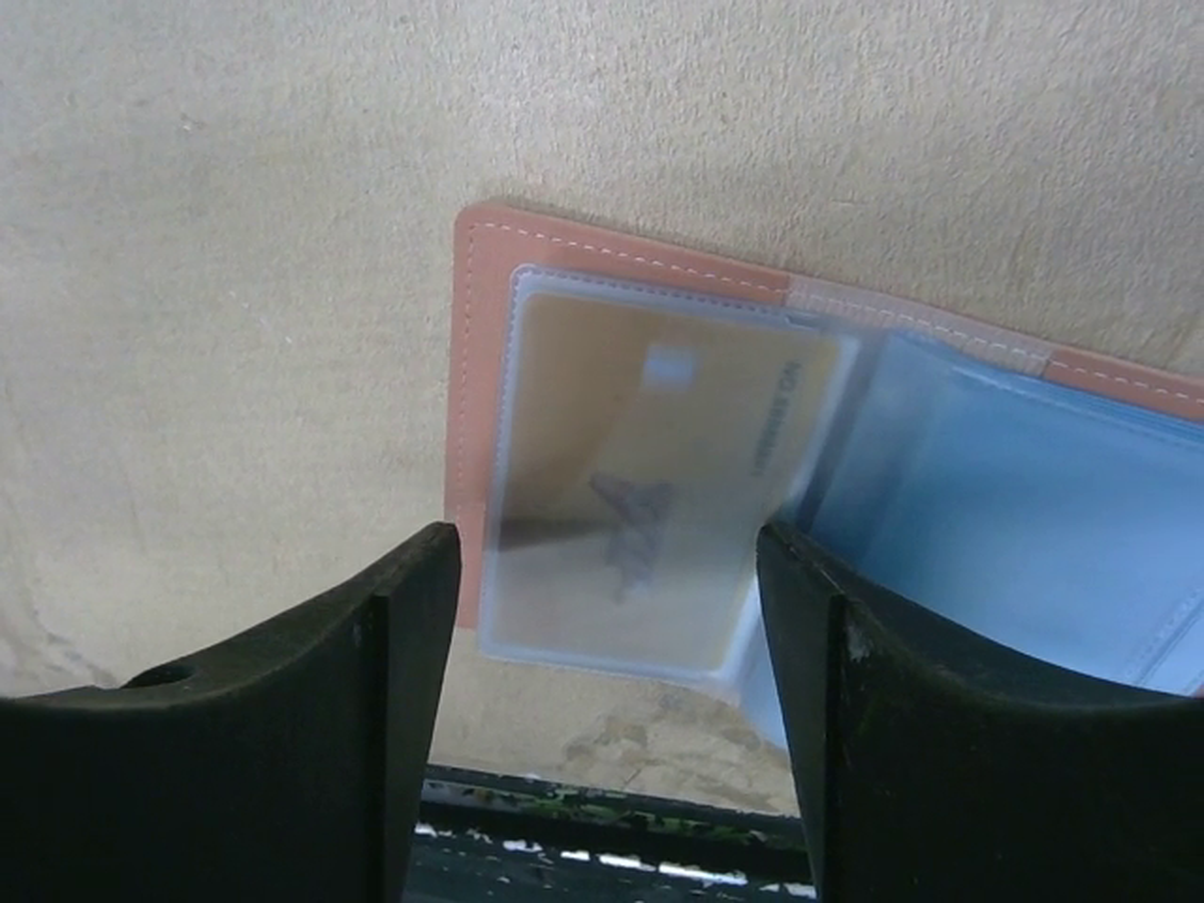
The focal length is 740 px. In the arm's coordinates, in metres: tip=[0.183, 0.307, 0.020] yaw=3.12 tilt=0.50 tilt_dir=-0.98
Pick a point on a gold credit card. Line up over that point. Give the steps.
Gold credit card: at (659, 427)
Spot straight below the gripper: (623, 514)
Offset right in the picture ≈ 0.008 m
Offset up in the picture ≈ 0.022 m
Picture right, in the arm's axes = (cos(yaw), sin(yaw)) = (cos(3.12), sin(3.12)) = (-1.000, 0.022)
Picture up, in the arm's axes = (-sin(yaw), cos(yaw)) = (-0.022, -1.000)
Move = offset right × picture right + offset up × picture up = 0.008 × (-1.000, 0.022) + 0.022 × (-0.022, -1.000) = (-0.008, -0.022) m
Goal = tip + move = (0.183, 0.307) + (-0.008, -0.022) = (0.175, 0.285) m
Length of the move = √((-0.008)² + (-0.022)²) = 0.023 m
Lined up already (within 0.02 m)? 0.023 ≥ 0.02, so no
